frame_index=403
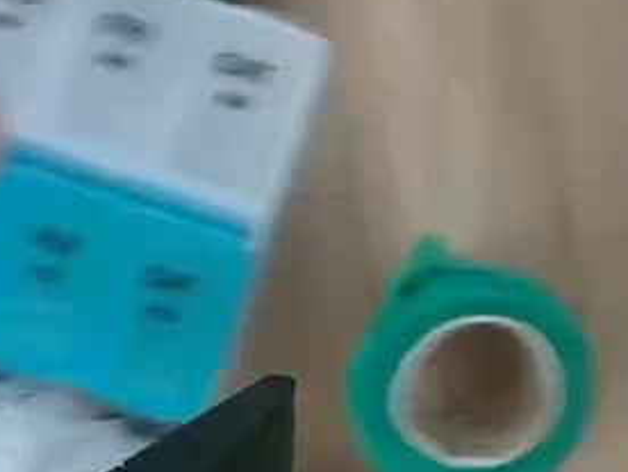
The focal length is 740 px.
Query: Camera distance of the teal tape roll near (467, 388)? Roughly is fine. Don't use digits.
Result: nineteen centimetres
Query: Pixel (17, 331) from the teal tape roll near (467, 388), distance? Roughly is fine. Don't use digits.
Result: eleven centimetres
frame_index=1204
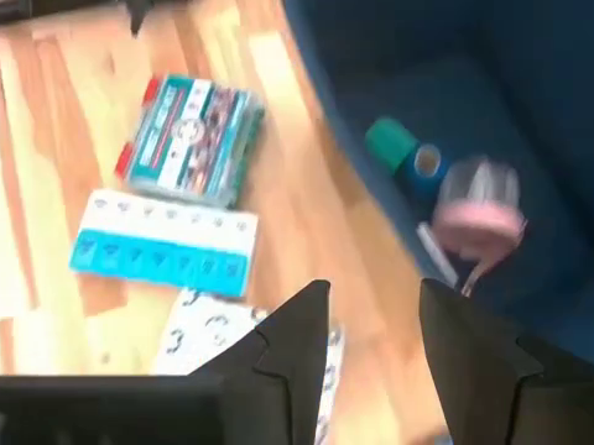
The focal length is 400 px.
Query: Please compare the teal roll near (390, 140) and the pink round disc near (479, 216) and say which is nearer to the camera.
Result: the pink round disc
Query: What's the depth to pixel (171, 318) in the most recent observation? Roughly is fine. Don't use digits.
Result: forty-two centimetres
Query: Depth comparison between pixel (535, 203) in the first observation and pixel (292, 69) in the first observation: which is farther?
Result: pixel (535, 203) in the first observation
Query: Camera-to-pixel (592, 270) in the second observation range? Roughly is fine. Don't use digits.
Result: forty-five centimetres
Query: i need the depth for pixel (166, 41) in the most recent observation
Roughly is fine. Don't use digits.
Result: fifty-six centimetres
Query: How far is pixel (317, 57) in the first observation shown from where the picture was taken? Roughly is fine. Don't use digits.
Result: sixteen centimetres
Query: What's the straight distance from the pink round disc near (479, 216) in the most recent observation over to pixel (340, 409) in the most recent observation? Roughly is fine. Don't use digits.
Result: twenty-five centimetres
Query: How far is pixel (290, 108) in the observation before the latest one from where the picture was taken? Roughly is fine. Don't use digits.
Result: sixteen centimetres
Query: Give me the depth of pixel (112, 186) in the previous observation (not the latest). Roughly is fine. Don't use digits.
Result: seventeen centimetres
